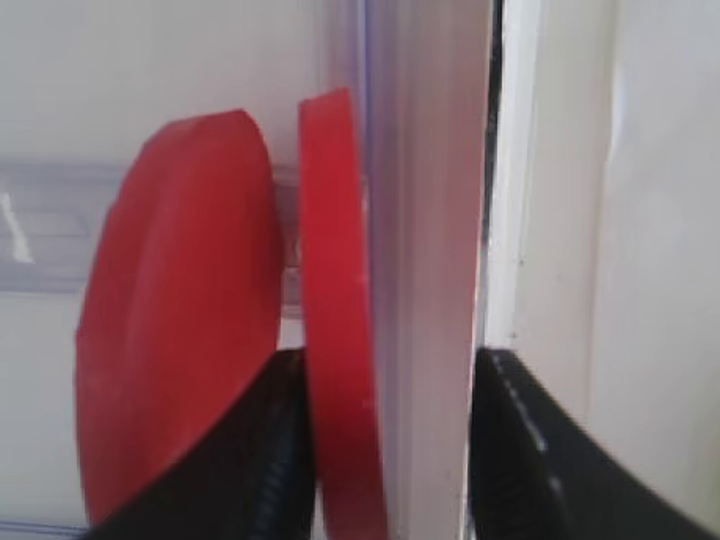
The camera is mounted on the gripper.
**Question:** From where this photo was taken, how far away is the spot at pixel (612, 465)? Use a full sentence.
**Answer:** The estimated depth of the spot at pixel (612, 465) from the camera is 8 cm.

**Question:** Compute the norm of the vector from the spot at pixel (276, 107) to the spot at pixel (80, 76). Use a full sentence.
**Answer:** Going straight from the spot at pixel (276, 107) to the spot at pixel (80, 76) covers 4 cm.

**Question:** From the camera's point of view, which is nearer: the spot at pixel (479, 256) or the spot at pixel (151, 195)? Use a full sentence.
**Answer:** The spot at pixel (479, 256) and the spot at pixel (151, 195) differ in depth, and the closer of them is the spot at pixel (151, 195).

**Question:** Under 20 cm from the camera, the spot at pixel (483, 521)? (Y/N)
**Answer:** Y.

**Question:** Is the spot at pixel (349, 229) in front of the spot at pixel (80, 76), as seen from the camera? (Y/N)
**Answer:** Y.

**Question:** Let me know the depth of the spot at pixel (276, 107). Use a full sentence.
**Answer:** From the lens, the spot at pixel (276, 107) is about 17 cm away.

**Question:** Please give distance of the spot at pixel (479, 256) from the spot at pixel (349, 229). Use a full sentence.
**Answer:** The direct distance between the spot at pixel (479, 256) and the spot at pixel (349, 229) works out to 9 cm.

